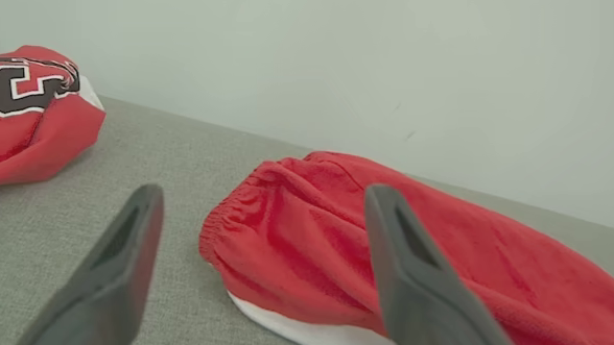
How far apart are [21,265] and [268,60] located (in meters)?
0.413

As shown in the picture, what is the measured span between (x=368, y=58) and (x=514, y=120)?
8.70 inches

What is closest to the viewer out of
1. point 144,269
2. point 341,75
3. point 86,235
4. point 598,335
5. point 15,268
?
point 144,269

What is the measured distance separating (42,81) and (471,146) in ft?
1.817

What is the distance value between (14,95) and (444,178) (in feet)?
1.841

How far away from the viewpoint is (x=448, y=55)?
0.642 m

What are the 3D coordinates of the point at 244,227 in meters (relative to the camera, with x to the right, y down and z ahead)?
(-0.032, 0.028, 0.261)

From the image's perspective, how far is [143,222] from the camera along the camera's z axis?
92 millimetres

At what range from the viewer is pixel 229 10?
0.571 metres

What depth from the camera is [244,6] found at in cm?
57.2

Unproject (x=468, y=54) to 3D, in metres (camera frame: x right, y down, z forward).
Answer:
(0.197, -0.145, 0.646)

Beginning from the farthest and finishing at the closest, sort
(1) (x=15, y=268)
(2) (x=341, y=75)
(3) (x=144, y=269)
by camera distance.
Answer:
(2) (x=341, y=75) → (1) (x=15, y=268) → (3) (x=144, y=269)

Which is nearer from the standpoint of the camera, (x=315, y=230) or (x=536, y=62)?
(x=315, y=230)

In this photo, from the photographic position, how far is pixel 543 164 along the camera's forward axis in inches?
29.08

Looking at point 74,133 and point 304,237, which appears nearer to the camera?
point 304,237

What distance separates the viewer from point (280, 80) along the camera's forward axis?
619 mm

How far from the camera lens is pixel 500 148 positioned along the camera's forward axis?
716 millimetres

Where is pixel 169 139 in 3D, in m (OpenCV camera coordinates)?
(-0.114, -0.027, 0.415)

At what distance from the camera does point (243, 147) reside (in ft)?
1.479

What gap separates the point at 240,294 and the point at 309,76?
40.7 cm

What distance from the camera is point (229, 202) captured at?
266mm

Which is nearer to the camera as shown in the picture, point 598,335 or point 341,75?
point 598,335

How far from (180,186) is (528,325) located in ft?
0.734
